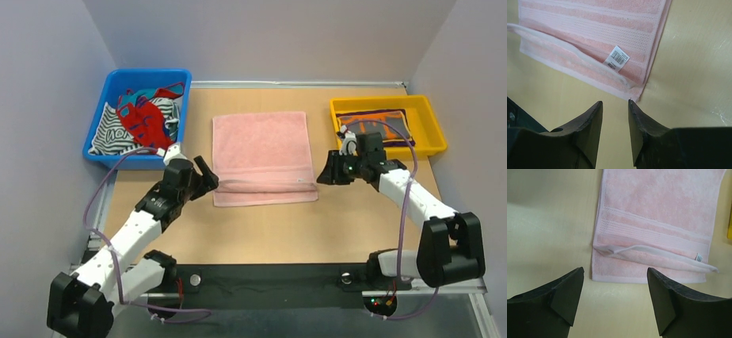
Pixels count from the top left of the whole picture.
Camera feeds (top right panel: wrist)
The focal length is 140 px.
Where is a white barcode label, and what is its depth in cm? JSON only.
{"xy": [617, 59], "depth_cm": 22.8}
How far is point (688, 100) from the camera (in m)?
0.19
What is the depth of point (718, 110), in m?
0.18
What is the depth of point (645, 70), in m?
0.21
